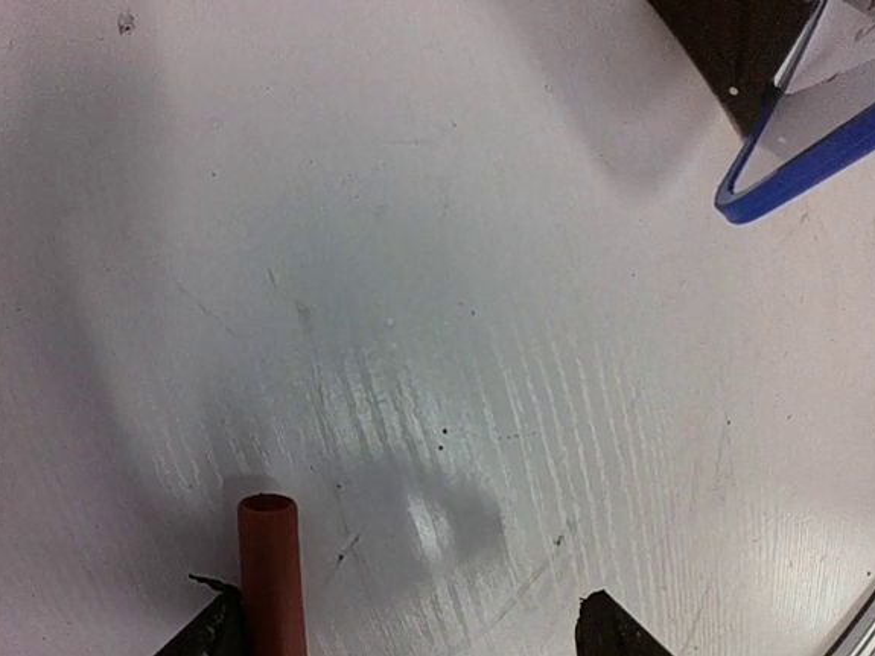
**Question:** Relative to my gripper, is the reddish cap at (273, 594) on the left or the right?
**Answer:** Left, no doubt.

**Question:** Camera distance of the reddish cap at (273, 594)?
**Answer:** Roughly 8.4 cm from the viewpoint.

